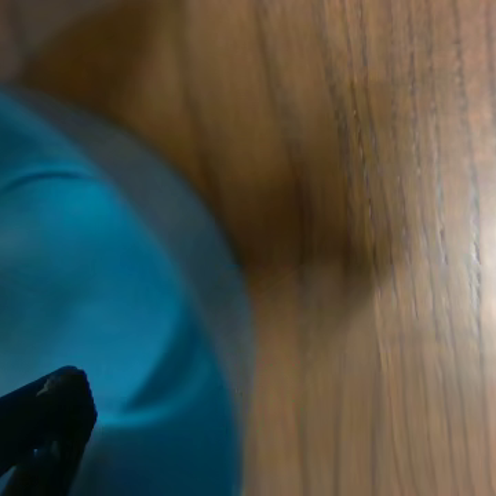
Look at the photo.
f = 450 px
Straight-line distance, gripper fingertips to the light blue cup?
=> The fingertips are 11.6 centimeters from the light blue cup.
